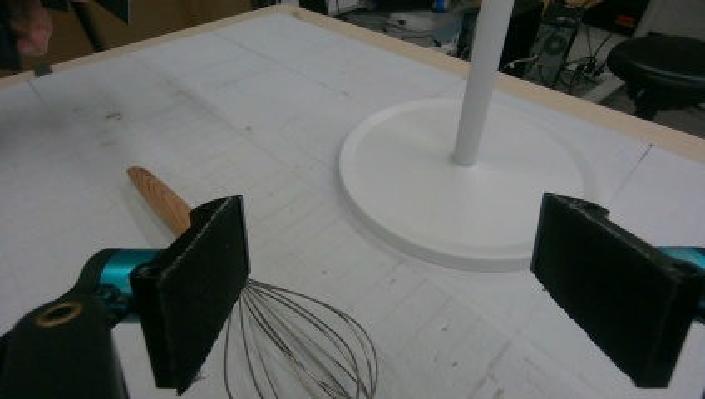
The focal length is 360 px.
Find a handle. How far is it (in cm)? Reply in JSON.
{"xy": [165, 201], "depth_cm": 25.7}
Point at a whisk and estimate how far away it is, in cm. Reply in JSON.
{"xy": [306, 344], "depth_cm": 19.9}
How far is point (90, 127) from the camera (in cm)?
37.5
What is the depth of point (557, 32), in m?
1.456
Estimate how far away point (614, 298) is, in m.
0.072
